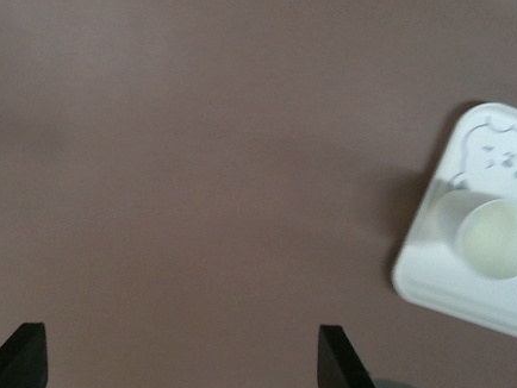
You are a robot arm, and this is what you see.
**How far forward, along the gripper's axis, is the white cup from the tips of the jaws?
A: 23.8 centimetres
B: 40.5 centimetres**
A

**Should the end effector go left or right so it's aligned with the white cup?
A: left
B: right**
B

